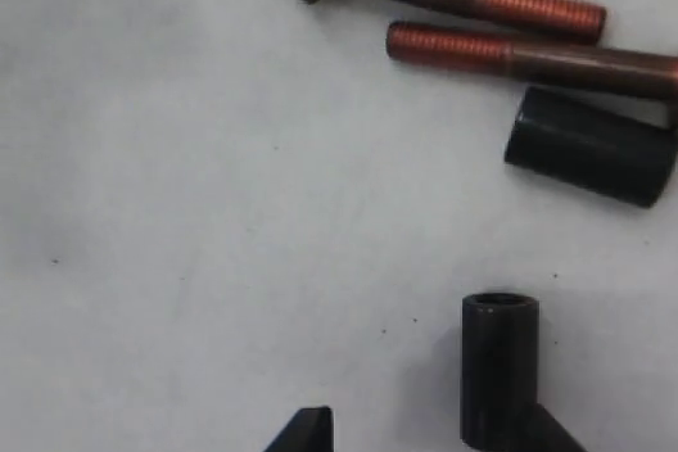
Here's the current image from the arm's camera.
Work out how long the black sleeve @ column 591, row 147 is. 0.034 m.
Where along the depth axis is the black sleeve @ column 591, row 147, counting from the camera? 0.134 m.
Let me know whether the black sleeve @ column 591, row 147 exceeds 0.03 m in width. Nope.
